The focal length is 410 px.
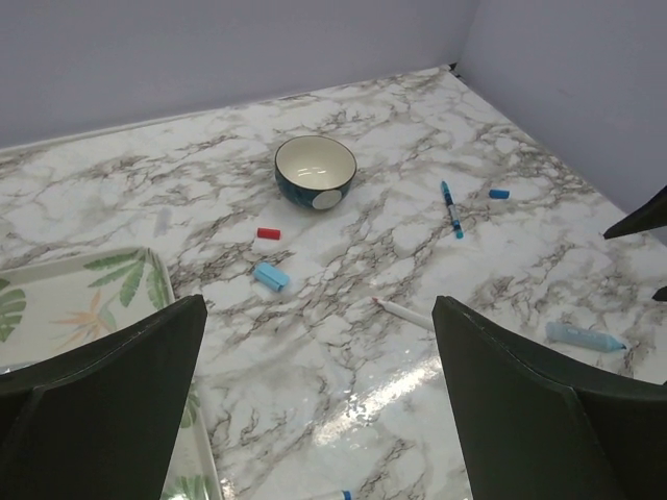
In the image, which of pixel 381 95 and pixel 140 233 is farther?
pixel 381 95

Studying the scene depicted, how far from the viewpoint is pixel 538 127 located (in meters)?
0.834

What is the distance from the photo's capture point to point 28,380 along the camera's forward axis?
0.075 metres

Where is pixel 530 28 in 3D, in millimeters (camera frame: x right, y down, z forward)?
(376, -438, 780)

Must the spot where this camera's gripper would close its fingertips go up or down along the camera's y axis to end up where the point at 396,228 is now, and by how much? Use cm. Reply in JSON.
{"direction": "up", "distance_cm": 5.7}

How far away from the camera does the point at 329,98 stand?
77.4 centimetres

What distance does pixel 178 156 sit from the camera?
0.619 meters

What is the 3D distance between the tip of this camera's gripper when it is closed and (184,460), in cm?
30.9

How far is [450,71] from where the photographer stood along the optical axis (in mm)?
952

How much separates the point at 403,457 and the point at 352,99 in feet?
2.062

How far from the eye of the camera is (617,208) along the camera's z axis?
0.702 m

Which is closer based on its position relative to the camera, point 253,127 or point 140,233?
point 140,233

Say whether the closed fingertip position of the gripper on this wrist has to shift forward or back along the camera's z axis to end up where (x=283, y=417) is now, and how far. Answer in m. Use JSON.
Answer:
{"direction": "forward", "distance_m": 0.264}

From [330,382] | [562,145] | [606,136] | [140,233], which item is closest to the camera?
[330,382]

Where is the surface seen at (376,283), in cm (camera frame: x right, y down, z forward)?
(5.2, 3.7, 53.0)

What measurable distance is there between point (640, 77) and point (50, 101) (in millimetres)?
906

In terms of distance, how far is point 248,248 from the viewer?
53.4 cm

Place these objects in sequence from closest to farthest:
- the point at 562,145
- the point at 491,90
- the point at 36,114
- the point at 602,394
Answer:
the point at 602,394 → the point at 36,114 → the point at 562,145 → the point at 491,90

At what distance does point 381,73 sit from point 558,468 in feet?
2.914

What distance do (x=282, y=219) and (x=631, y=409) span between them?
53.9 cm

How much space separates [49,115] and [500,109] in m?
0.847

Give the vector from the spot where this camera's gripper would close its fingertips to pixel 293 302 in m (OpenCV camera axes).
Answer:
(-0.046, 0.039, 0.346)

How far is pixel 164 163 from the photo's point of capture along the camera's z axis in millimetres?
607

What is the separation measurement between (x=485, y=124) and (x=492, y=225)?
277 millimetres

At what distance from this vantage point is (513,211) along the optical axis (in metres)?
0.654

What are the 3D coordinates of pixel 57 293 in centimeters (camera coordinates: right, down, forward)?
(-31.2, 4.3, 45.2)
